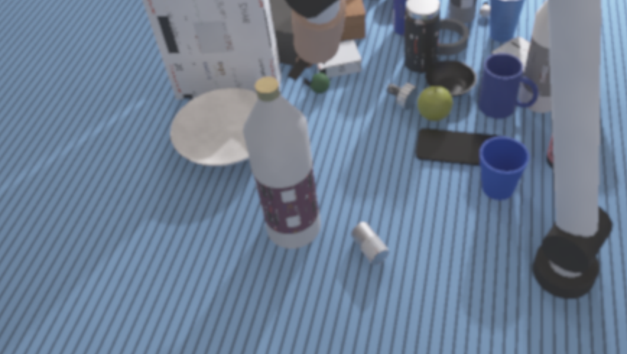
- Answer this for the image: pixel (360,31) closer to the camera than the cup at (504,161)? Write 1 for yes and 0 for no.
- 0
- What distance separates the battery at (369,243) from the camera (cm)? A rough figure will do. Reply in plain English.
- I'd say 100 centimeters.
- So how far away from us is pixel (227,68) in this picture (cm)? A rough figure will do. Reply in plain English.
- It's 123 centimeters away.
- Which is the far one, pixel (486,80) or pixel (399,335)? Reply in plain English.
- It would be pixel (486,80).
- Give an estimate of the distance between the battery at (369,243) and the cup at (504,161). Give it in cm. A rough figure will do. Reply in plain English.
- I get 28 centimeters.
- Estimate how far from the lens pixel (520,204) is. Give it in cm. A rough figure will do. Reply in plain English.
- Maybe 106 centimeters.
